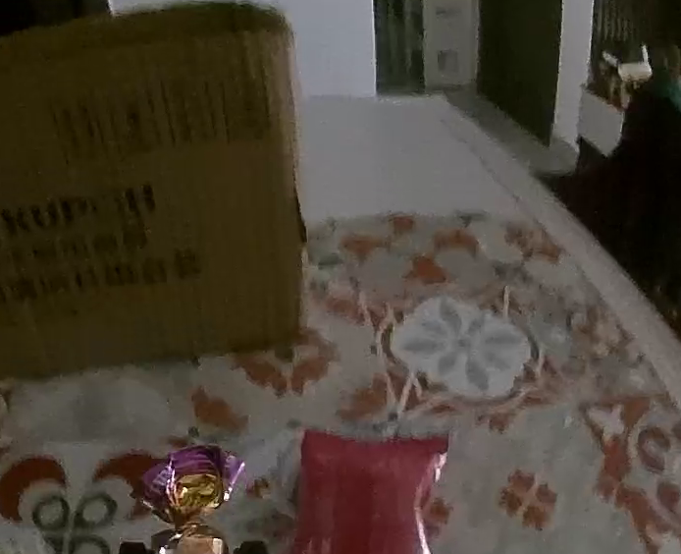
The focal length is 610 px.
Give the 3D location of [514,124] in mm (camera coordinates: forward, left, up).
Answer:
(2954, -908, 792)

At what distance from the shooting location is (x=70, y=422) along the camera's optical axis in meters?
0.24

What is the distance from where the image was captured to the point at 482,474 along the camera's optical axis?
0.23 meters

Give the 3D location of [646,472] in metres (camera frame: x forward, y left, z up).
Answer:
(0.234, -0.140, -0.076)

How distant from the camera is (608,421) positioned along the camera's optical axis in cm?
26.0

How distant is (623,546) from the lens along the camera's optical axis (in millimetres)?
203

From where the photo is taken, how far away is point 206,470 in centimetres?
11.9

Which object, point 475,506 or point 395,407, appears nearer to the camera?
point 475,506

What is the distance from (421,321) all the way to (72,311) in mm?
173

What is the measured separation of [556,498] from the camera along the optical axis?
0.731ft

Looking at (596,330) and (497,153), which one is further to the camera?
(497,153)

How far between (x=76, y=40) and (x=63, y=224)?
150 millimetres

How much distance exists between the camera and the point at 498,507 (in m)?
0.22

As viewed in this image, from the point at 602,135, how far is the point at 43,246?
232.1cm

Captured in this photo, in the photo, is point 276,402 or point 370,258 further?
point 370,258

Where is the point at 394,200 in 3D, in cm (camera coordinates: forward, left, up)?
(43.4, -4.0, 5.5)

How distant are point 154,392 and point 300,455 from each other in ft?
0.25

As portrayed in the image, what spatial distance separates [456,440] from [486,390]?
1.43 inches

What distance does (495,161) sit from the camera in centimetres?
51.1

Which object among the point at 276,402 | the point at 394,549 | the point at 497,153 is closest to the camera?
the point at 394,549

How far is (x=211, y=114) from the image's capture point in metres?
0.22

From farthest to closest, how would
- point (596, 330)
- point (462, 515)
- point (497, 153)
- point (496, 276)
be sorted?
point (497, 153), point (496, 276), point (596, 330), point (462, 515)

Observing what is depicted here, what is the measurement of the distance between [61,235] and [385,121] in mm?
415
